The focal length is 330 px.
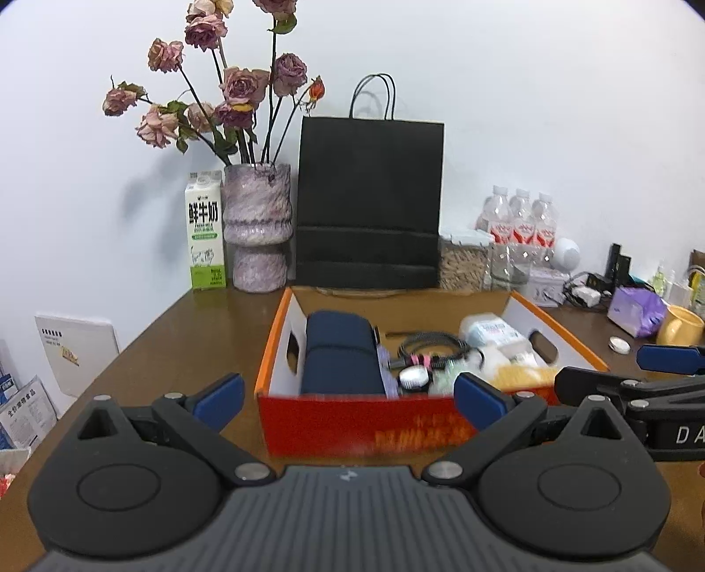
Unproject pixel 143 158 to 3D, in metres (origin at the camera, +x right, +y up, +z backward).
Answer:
(-0.488, 0.322, -0.618)

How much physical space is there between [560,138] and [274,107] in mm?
636

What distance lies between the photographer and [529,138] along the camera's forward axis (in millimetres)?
601

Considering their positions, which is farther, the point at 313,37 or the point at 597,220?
the point at 597,220

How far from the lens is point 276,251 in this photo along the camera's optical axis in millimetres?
601

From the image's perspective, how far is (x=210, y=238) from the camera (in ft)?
1.934

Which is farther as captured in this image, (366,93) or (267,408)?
(366,93)

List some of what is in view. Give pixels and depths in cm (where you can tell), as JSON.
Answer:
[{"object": "open red-and-orange cardboard box", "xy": [361, 429], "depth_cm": 23.4}, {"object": "soft yellow cloth", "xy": [525, 379]}, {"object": "white wrapped packet", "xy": [494, 332], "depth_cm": 38.2}, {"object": "brown wooden table", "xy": [190, 335], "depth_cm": 44.2}, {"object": "coiled black cable", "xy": [428, 341]}, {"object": "dark navy fabric case", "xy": [342, 359], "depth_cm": 29.2}]

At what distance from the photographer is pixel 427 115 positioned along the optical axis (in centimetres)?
59.5

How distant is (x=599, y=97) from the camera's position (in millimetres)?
541

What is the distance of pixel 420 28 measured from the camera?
0.518 m

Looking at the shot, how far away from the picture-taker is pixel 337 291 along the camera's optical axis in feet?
1.433

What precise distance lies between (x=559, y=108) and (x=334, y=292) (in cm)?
68.9

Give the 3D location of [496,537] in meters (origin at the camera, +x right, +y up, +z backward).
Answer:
(0.023, -0.039, -0.038)

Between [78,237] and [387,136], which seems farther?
[78,237]

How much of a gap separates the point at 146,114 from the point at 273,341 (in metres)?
0.416

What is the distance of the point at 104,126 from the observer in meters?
0.578

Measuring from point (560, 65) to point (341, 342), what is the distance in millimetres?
817
